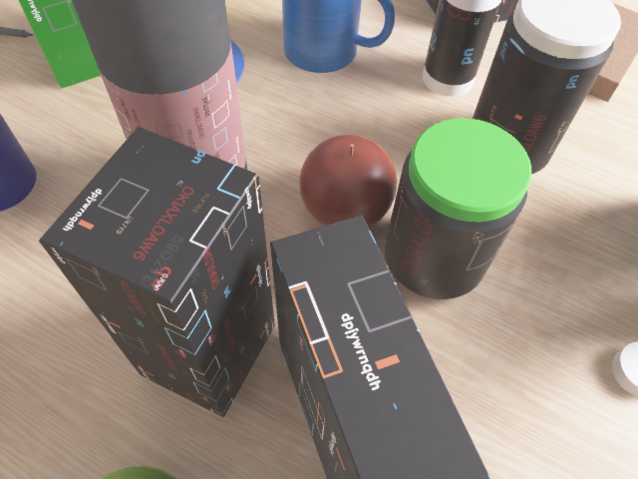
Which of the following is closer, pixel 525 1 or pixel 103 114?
pixel 525 1

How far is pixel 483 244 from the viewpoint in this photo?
1.249 feet

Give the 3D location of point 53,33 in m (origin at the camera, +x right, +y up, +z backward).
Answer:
(-0.243, 0.188, -0.519)

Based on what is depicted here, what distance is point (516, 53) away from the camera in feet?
1.386

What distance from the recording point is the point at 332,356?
0.272 m

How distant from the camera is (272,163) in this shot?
52.4 cm

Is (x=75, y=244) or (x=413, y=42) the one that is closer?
(x=75, y=244)

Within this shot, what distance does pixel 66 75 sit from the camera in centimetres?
55.8

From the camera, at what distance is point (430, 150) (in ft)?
1.225

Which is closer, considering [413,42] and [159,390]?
[159,390]

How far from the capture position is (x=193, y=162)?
0.281 metres

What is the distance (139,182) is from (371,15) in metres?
0.452

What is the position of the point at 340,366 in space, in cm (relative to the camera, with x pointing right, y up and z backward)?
(1.0, -6.0, -26.9)

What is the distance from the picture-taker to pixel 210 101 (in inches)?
14.75

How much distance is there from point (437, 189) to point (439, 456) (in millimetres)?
168

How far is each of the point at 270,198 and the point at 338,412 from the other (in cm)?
27.6

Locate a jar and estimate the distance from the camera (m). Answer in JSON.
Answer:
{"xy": [546, 70], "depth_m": 0.414}

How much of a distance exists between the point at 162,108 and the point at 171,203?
0.390 feet
